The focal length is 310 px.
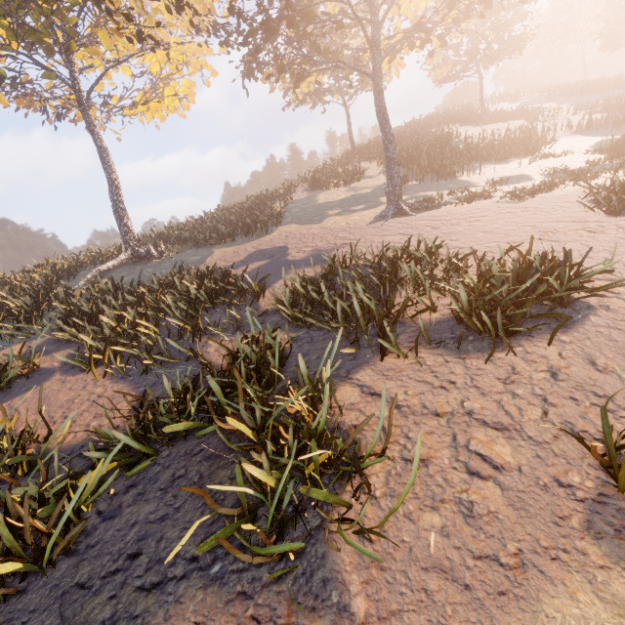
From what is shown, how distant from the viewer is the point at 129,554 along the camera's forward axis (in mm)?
3391

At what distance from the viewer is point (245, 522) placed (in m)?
3.27

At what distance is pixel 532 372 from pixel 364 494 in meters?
3.17

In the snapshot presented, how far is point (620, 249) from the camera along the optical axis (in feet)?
24.9

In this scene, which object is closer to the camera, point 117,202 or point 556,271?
point 556,271

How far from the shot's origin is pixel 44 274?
688 inches

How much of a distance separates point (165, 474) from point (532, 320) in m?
6.56

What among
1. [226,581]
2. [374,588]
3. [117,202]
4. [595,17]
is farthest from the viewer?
[595,17]

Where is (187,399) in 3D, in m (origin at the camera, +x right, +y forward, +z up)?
(-2.11, 5.25, -1.47)

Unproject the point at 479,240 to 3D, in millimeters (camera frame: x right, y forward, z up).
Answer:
(5495, 10312, 2369)

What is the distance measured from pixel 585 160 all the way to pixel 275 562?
22.9 m

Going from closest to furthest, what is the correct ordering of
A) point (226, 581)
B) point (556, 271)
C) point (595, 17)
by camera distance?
point (226, 581) < point (556, 271) < point (595, 17)

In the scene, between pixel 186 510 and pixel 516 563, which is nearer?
pixel 516 563

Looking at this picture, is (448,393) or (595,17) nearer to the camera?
(448,393)

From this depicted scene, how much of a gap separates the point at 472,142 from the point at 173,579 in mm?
31071

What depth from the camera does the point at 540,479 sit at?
3404 millimetres

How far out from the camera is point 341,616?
2.64 meters

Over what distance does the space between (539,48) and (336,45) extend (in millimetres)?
46723

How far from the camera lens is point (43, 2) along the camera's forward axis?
10.5m

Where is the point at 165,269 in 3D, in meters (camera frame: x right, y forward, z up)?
(-7.34, 15.60, 2.17)

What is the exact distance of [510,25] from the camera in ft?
91.5

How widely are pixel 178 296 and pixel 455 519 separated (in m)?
9.68

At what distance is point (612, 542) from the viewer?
113 inches
